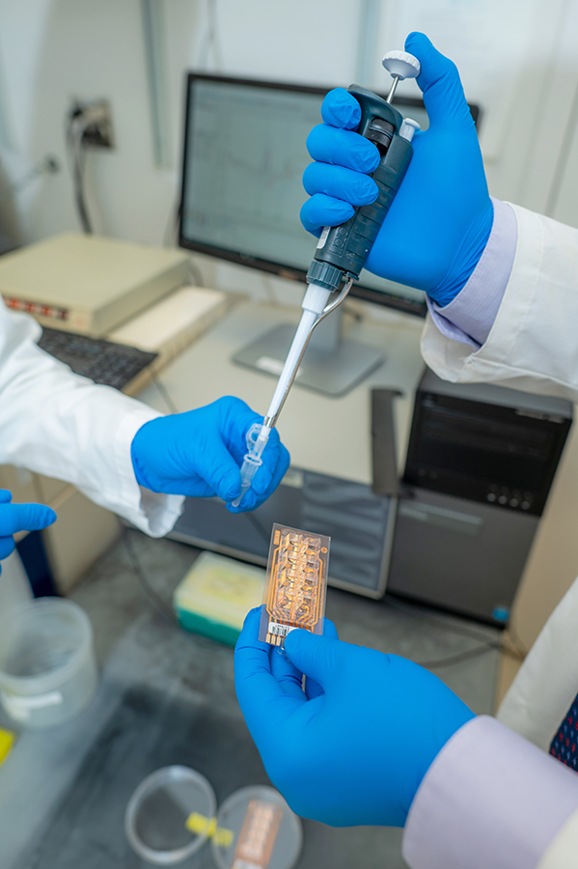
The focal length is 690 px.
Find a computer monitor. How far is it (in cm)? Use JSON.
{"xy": [263, 188], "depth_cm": 78.3}
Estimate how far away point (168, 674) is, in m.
0.770
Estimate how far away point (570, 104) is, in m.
0.750
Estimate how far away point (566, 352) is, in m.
0.515
